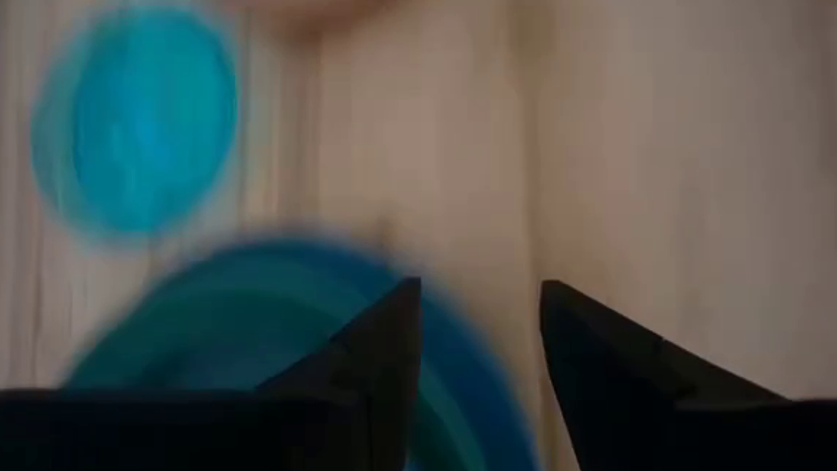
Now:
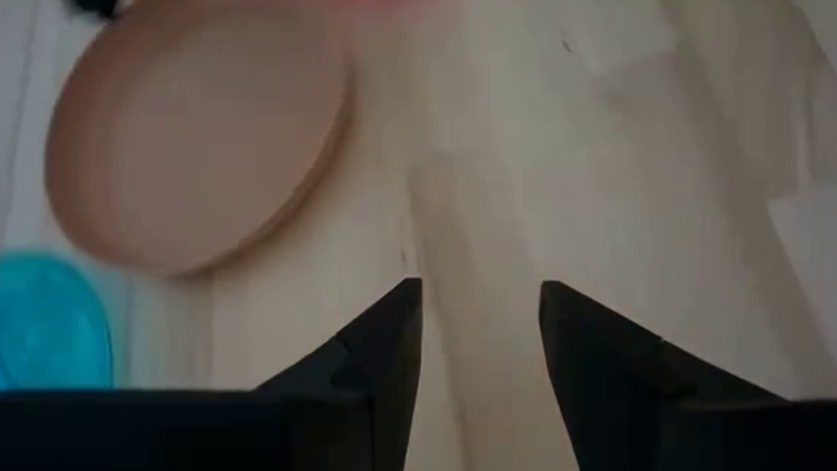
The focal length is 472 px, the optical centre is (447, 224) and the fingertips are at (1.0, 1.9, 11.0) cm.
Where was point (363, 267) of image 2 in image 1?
[459, 54]
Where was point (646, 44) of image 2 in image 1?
out of view
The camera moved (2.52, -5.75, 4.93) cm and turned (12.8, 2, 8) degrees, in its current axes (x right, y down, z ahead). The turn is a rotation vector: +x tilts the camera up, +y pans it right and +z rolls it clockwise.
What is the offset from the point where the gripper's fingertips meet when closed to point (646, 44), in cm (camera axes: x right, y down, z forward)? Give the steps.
Match in image 1: out of view, so can't triangulate
Depth by eye ≈ 21.5 cm
Right of the camera = (x − centre x) × depth ÷ focal length = (646 − 447) × 21.5 ÷ 472 = 9.1 cm
Down from the camera = (y − centre y) × depth ÷ focal length = (44 − 224) × 21.5 ÷ 472 = -8.2 cm
From the fingertips = (right, down, depth) − fingertips = (9.1, -8.2, 21.5) − (1.0, 1.9, 11.0) = (8.1, -10.1, 10.5) cm
Between the fingers? no
